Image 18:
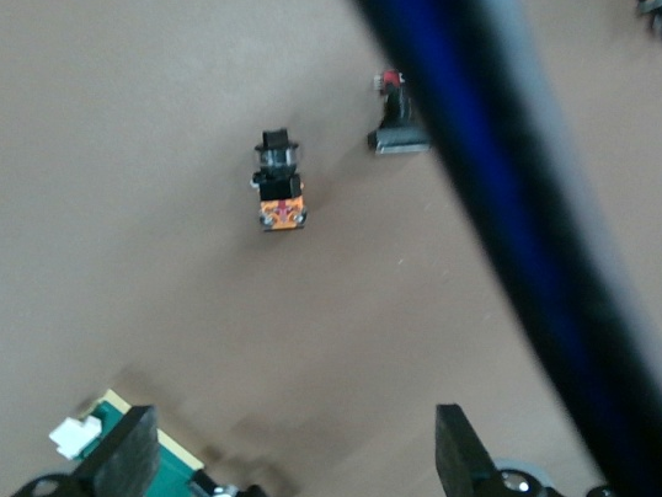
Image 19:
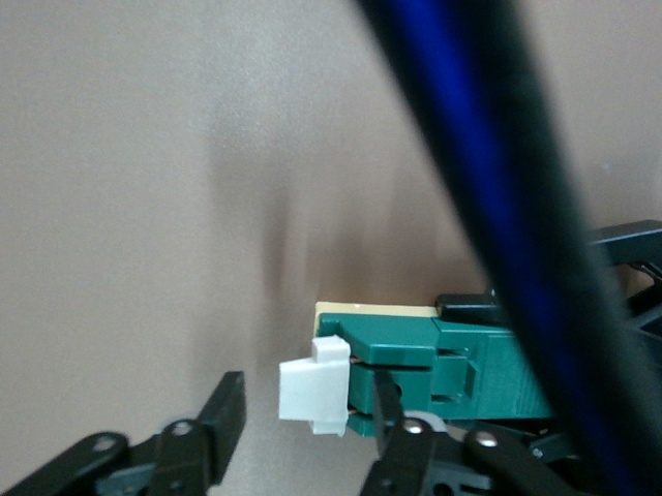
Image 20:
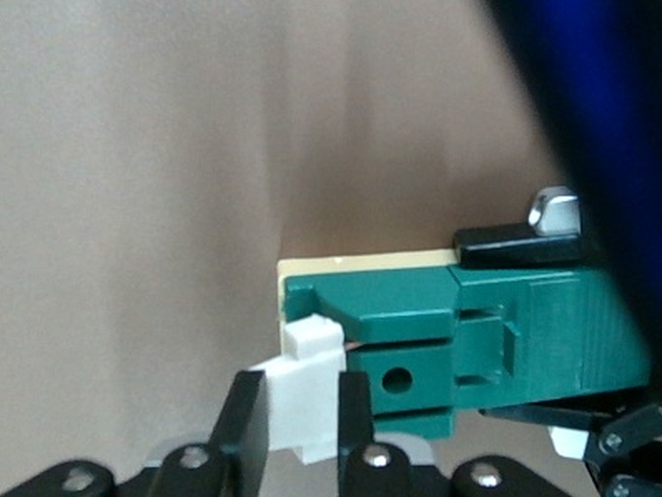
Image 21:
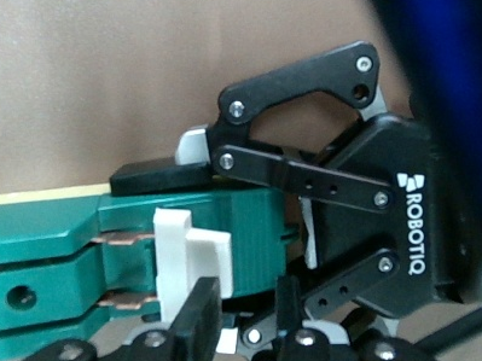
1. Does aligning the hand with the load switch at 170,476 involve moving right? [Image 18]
no
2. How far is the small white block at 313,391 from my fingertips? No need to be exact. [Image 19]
approx. 11 mm
